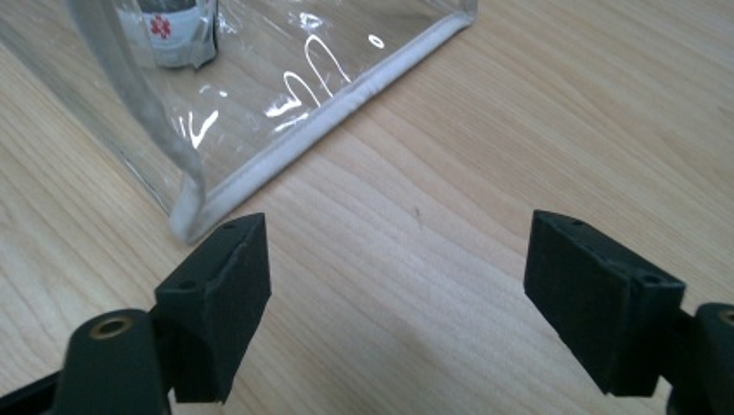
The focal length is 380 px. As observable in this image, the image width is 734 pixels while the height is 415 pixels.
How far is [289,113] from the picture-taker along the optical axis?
0.172m

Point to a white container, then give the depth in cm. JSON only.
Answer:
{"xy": [177, 28], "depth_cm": 15.7}

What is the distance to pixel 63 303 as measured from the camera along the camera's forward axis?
0.120 m

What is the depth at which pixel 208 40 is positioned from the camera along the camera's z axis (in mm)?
171

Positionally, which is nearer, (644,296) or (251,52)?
(644,296)

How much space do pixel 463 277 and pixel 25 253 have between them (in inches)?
6.07

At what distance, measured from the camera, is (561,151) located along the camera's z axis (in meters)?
0.187

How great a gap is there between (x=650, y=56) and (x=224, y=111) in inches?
10.34

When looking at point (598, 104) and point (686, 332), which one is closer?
point (686, 332)

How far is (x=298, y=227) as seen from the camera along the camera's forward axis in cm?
14.6

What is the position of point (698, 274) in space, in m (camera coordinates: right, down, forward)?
(0.147, 0.030, 0.165)

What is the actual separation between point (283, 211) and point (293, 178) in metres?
0.016

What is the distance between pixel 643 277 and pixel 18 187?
0.620ft

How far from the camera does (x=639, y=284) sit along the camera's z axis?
0.063 m

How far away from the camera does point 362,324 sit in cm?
13.2

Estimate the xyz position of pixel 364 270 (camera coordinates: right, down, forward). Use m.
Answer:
(-0.001, 0.024, 0.142)

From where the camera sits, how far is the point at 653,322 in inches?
2.53

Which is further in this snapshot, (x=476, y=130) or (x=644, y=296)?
(x=476, y=130)
